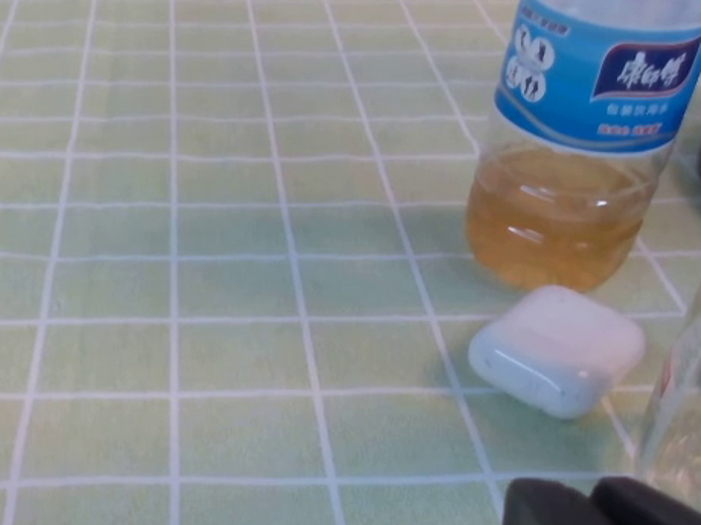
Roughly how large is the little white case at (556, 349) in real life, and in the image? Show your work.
True span ≈ 4.1 cm
Endpoints: (499, 318), (614, 381)
Span in pixels = √((614 − 499)² + (381 − 318)²) = 131 px
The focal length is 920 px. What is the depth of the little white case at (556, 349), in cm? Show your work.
Distance = focal length × true span ÷ span in pixels = 920 × 4.1 ÷ 131 = 28.8 cm
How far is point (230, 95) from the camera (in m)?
0.479
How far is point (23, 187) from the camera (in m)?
0.404
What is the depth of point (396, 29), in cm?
54.5
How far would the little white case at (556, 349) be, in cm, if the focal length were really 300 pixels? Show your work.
Distance = focal length × true span ÷ span in pixels = 300 × 4.1 ÷ 131 = 9.4 cm
